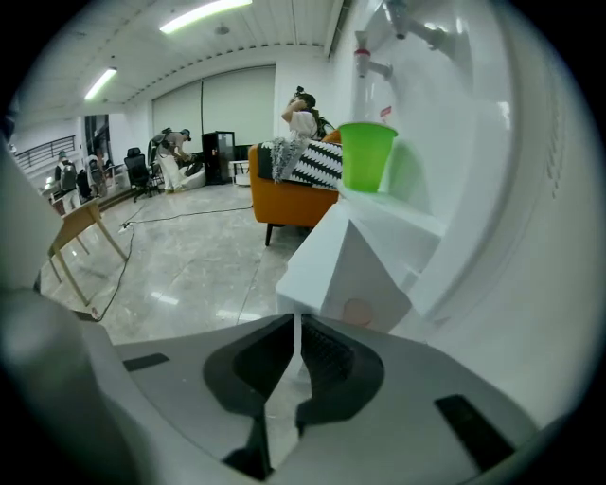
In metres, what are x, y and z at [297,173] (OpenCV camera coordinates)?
(-0.010, -0.302, 0.571)

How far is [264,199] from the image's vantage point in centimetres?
68.3

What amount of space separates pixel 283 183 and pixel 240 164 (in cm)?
262.6

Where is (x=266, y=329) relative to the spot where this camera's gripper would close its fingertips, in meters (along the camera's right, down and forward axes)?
(-0.014, 0.000, -0.026)

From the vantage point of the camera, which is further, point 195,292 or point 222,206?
point 222,206

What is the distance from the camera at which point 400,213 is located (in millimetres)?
103

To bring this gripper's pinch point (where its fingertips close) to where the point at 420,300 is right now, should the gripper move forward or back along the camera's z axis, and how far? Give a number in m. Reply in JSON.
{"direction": "back", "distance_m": 0.023}

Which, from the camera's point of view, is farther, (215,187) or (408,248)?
(215,187)

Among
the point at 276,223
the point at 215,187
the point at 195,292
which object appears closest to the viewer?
the point at 195,292

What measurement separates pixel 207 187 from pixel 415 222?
3.278 meters

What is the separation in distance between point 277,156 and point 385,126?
53.1 cm

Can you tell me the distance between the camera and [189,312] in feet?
1.446

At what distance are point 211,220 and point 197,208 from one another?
0.490 metres

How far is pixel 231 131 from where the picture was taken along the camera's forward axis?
7.782 feet

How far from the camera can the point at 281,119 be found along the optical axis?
216.2 cm

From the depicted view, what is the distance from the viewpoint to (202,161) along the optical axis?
246.9 cm

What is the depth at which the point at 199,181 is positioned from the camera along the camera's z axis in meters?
2.341

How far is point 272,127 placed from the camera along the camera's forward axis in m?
2.352

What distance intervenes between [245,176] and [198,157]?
4.994 ft

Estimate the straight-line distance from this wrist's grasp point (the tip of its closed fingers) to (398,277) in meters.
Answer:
0.099

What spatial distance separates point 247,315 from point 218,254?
0.447 meters

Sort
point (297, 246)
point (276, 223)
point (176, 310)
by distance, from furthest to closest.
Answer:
point (297, 246) > point (276, 223) > point (176, 310)

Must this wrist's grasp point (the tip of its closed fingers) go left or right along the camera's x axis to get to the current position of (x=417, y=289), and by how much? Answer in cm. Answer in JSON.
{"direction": "right", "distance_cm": 9.8}

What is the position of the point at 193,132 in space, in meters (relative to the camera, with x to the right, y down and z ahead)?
(-2.446, -2.585, 2.299)

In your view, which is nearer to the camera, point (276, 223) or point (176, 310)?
point (176, 310)

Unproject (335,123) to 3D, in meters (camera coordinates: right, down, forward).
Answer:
(0.476, -1.626, 1.547)

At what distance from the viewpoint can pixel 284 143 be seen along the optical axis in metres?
0.531
